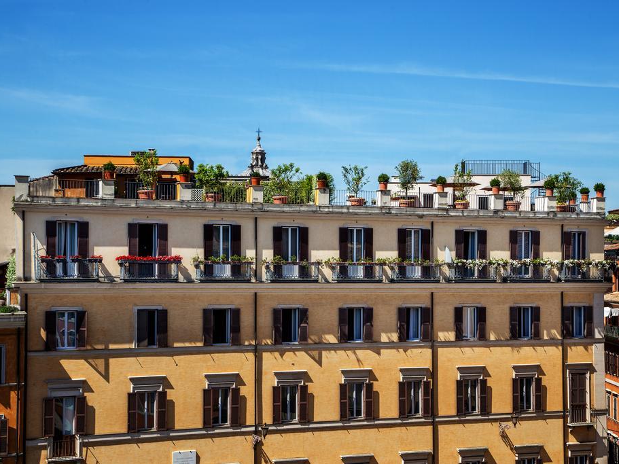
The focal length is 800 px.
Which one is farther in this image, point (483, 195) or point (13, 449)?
point (483, 195)

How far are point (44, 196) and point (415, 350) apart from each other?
65.3 feet

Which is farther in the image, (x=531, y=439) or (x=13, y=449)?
(x=531, y=439)

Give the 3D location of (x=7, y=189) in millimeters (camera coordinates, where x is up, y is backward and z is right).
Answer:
(2270, -43236, -16258)

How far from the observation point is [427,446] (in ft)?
136

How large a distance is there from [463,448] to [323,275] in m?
11.8

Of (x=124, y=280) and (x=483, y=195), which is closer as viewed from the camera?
(x=124, y=280)

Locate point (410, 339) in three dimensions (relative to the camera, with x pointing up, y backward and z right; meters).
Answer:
(-5.63, -41.78, 5.27)

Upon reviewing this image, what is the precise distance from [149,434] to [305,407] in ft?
25.2

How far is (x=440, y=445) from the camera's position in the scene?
41.6m

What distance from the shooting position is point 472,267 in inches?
1673

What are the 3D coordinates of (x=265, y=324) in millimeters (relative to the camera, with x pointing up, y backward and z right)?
(-4594, -39718, -2194)

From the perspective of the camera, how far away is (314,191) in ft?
138

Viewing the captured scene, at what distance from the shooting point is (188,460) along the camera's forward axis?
1501 inches

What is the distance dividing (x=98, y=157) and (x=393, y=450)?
97.0ft

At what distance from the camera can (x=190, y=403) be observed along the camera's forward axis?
38.4 metres

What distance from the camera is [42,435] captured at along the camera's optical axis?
3631 centimetres

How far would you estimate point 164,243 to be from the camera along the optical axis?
1517 inches

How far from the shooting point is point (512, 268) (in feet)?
141

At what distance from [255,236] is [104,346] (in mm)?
8890

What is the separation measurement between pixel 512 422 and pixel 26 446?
24488 mm
